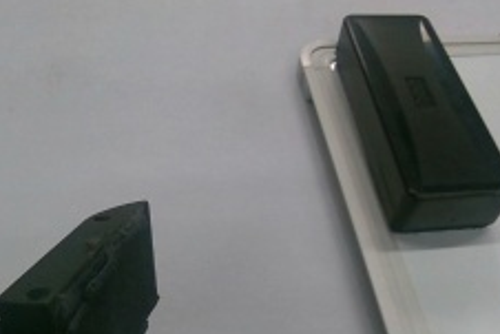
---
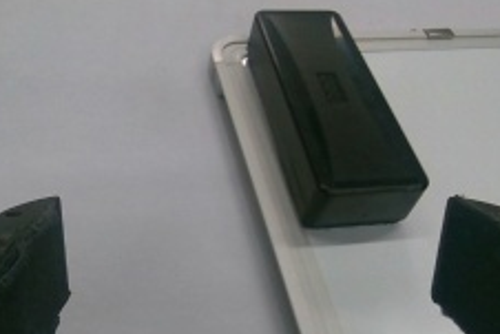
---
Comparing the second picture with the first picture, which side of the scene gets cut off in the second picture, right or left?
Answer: Left
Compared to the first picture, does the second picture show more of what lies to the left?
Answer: No
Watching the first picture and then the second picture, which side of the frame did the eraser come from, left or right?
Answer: Right
